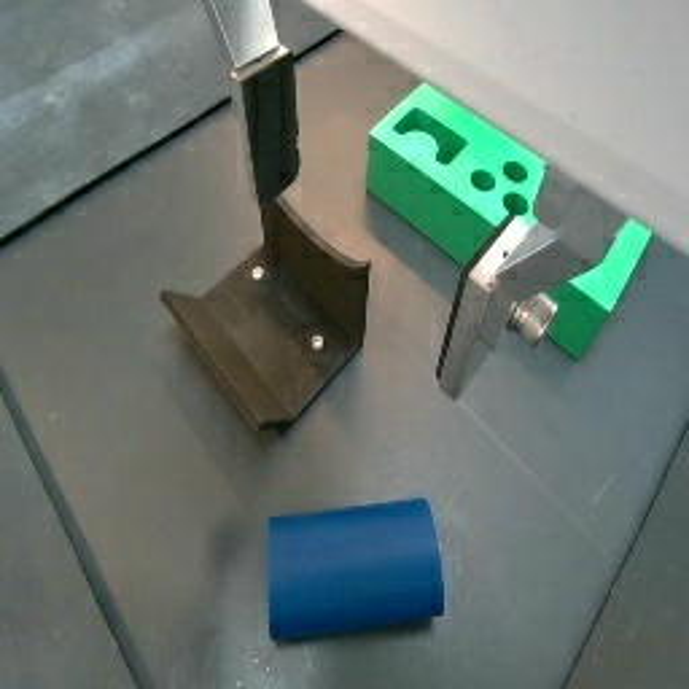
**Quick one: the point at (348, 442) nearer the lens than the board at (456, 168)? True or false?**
true

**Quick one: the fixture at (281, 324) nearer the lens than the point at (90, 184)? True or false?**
true

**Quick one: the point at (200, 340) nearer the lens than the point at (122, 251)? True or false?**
true

